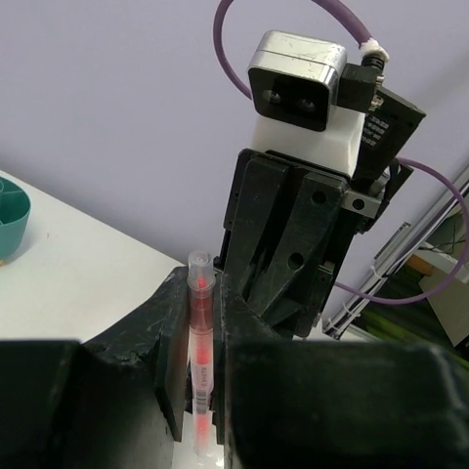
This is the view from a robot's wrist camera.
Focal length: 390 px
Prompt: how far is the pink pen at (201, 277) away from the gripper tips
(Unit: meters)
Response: 0.023 m.

